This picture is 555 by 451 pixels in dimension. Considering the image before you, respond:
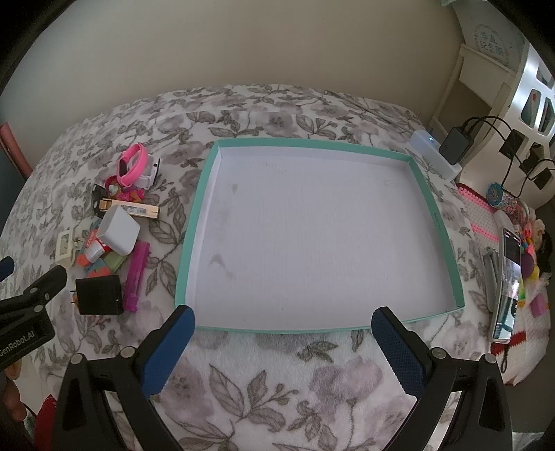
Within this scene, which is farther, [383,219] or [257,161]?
[257,161]

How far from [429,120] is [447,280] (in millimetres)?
546

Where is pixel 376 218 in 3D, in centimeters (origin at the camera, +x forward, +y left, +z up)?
(24.1, -11.6, 3.1)

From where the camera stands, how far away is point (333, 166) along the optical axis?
0.911 feet

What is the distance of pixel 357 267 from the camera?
212mm

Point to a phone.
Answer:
(508, 281)

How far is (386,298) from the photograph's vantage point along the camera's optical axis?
19.8cm

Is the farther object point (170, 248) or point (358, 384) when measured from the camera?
point (170, 248)

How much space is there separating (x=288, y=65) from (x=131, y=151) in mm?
416

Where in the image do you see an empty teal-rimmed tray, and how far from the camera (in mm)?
(196, 222), 207 mm

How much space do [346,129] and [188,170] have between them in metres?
0.264

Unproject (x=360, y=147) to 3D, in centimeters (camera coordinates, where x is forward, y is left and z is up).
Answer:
(26.6, -11.3, 13.7)

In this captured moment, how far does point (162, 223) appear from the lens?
0.233 metres

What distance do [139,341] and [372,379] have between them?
23.6 centimetres

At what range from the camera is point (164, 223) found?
0.763 ft

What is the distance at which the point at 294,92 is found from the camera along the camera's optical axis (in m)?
0.396

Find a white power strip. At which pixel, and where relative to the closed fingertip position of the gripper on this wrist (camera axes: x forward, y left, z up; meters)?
(434, 153), offset (0.165, -0.282, 0.206)

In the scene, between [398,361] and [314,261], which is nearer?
[398,361]

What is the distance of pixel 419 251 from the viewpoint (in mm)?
224

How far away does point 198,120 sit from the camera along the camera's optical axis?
1.076 feet
